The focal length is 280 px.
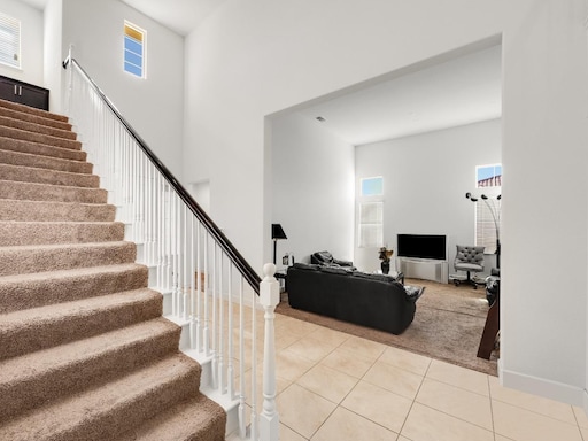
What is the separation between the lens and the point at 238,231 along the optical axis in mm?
4935

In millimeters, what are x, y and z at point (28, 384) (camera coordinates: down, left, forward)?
(842, 1372, 1322)

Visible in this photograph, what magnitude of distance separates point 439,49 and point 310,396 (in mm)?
3652

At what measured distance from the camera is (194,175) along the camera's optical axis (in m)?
5.82

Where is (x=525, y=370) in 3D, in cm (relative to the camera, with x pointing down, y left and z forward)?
(135, -205, 266)

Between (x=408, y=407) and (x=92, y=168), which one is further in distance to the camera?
(x=92, y=168)

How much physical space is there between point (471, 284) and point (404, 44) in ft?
19.7

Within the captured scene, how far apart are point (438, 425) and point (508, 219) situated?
1879 mm

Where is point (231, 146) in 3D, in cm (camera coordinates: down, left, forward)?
(-136, 118, 509)

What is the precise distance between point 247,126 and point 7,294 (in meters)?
3.96

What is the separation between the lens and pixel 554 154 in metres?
2.58

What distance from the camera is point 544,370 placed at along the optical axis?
8.46 feet

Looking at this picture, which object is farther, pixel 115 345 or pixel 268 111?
pixel 268 111

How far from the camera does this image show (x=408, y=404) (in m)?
2.35

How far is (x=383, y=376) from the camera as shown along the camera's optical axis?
277 cm

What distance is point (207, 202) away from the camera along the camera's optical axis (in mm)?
6067

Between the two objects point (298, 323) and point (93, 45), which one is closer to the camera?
point (298, 323)

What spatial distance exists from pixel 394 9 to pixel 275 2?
7.15 feet

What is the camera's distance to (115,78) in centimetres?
518

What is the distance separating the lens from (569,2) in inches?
102

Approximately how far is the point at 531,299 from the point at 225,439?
2.78m

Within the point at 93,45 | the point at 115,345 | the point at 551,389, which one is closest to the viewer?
the point at 115,345

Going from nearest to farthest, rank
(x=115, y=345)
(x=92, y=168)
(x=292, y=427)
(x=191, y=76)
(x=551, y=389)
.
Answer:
(x=115, y=345) < (x=292, y=427) < (x=551, y=389) < (x=92, y=168) < (x=191, y=76)
